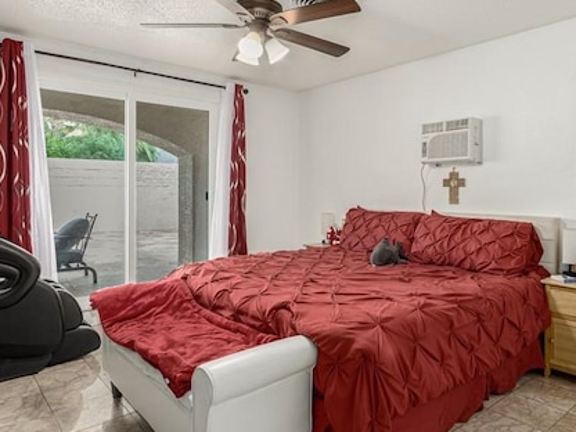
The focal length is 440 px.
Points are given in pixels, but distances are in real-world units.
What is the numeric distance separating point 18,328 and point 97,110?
6.86ft

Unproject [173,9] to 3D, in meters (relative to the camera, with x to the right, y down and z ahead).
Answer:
(-0.77, -1.40, 2.92)

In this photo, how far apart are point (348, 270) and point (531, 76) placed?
2022 millimetres

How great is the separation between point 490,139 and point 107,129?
3430mm

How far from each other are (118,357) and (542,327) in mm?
2471

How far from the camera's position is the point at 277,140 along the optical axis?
5.25 m

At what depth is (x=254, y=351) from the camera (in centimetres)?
168

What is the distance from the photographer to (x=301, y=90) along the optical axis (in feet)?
17.4

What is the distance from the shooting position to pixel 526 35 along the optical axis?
3158 mm

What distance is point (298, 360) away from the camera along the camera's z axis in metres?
1.75

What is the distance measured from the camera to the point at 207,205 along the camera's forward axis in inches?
191

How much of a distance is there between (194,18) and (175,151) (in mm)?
1784

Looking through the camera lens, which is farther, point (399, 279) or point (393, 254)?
point (393, 254)

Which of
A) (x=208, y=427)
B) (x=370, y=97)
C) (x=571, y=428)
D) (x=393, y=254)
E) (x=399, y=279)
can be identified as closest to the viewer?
(x=208, y=427)

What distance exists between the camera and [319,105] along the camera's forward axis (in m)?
5.11

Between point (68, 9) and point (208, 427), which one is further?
point (68, 9)

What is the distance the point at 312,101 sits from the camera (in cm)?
521

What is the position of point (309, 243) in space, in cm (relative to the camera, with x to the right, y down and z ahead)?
(28, 32, 537)

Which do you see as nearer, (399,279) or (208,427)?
(208,427)

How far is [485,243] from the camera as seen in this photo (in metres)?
2.98

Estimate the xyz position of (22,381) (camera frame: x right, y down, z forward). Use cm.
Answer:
(-167, 104, 292)

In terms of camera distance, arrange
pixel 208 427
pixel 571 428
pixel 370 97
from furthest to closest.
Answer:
pixel 370 97
pixel 571 428
pixel 208 427

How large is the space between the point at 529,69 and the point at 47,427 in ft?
12.6
